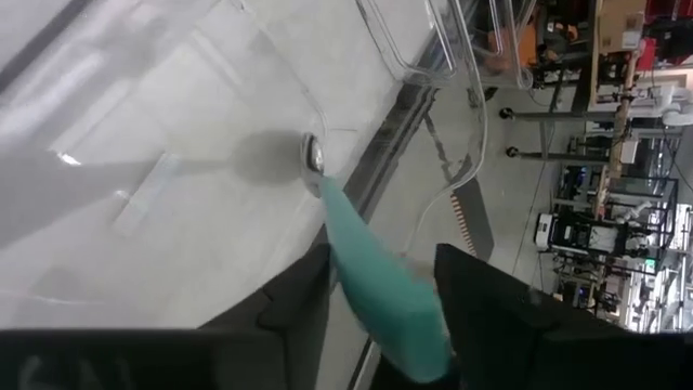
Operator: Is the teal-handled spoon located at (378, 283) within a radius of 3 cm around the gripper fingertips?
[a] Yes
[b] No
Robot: [a]
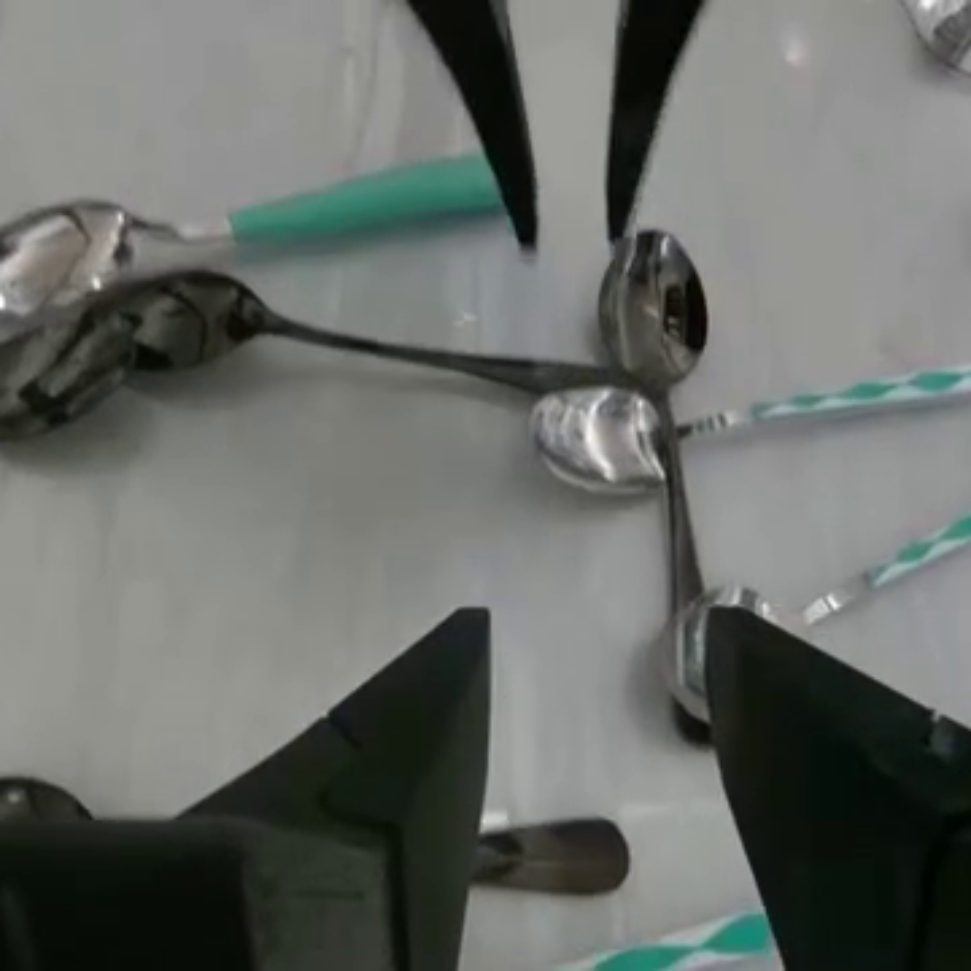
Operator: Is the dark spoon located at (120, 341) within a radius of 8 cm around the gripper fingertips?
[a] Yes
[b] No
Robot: [b]
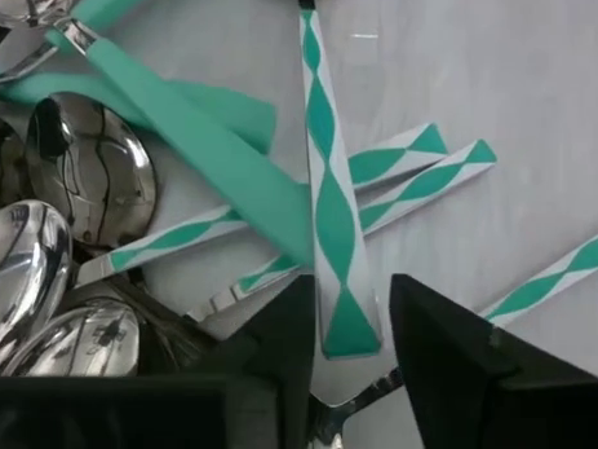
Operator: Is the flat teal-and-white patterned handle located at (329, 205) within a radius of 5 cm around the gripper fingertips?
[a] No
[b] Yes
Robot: [b]
